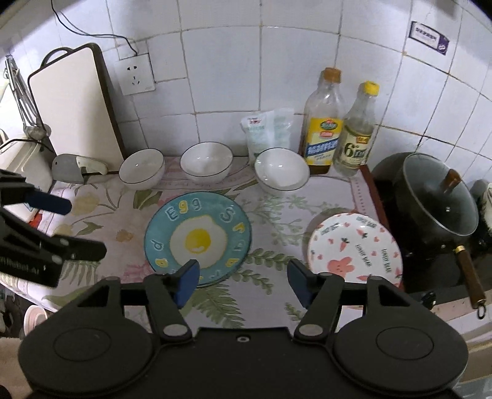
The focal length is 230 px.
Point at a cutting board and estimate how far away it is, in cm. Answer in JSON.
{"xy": [73, 101], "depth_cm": 40.1}
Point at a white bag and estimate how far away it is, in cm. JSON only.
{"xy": [267, 130], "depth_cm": 48.4}
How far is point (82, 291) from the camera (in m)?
0.376
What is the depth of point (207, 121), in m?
0.510
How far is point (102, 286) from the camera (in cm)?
7.7
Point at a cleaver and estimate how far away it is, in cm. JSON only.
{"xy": [77, 167], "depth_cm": 52.5}
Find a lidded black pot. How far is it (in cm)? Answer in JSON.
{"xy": [430, 199], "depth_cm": 45.9}
